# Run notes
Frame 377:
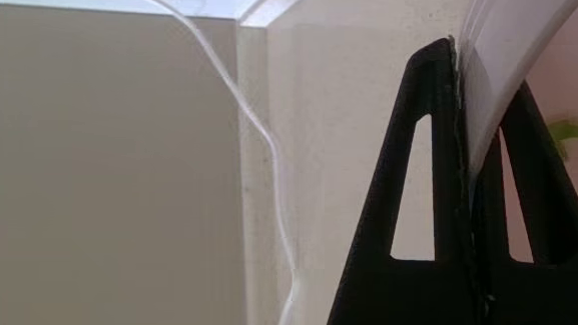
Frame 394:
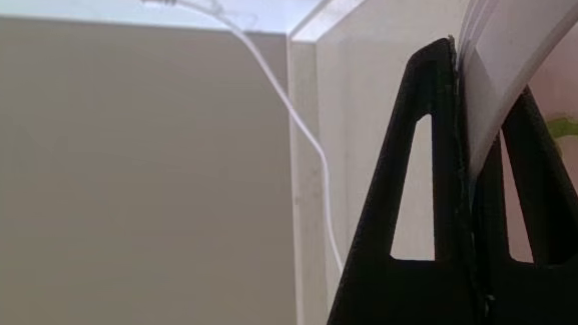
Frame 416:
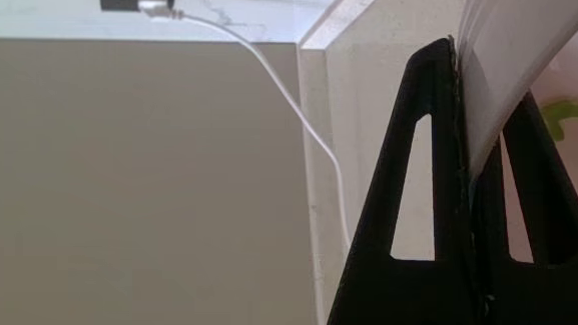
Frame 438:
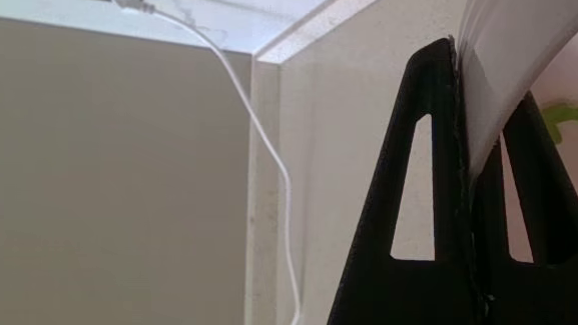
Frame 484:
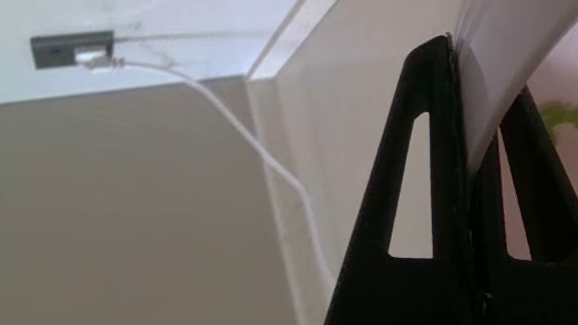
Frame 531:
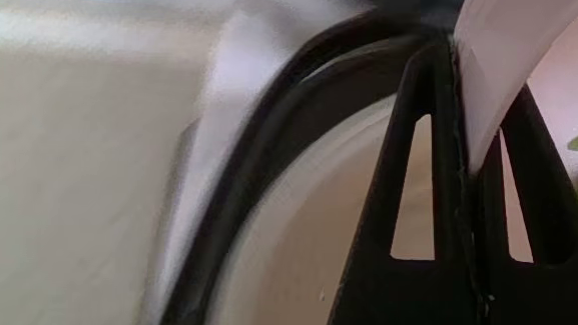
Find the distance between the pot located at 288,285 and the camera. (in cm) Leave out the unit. 23.8
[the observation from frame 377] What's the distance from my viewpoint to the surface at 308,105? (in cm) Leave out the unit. 86.1
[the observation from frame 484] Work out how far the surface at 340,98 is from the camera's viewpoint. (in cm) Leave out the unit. 81.3
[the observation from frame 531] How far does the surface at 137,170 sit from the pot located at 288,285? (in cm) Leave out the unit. 23.9
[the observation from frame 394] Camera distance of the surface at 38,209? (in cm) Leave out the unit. 92.7
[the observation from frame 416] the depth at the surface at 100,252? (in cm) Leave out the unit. 95.3
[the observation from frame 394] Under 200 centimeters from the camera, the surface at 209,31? Yes
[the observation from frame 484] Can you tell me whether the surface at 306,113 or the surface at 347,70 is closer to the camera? surface at 347,70
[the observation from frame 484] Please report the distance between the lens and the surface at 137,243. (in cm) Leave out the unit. 95.9
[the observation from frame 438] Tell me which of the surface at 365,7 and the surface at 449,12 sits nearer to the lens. surface at 449,12
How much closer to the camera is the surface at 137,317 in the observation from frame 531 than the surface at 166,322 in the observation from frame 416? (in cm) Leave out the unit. 55.6
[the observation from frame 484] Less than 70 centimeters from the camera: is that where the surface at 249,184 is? No
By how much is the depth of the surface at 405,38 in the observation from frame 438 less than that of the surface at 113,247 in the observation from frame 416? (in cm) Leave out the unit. 24.5
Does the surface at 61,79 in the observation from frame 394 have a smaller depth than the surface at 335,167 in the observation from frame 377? No
